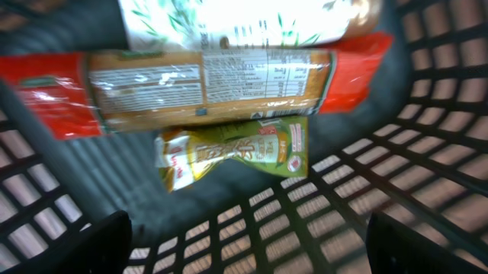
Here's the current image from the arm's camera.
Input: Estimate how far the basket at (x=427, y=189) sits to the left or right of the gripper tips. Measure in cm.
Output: Right by 13.8 centimeters.
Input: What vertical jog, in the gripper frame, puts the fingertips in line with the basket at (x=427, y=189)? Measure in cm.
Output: Down by 4.4 centimeters.
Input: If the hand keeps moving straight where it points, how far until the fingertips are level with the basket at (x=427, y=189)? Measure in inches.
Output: Roughly 3.1 inches.
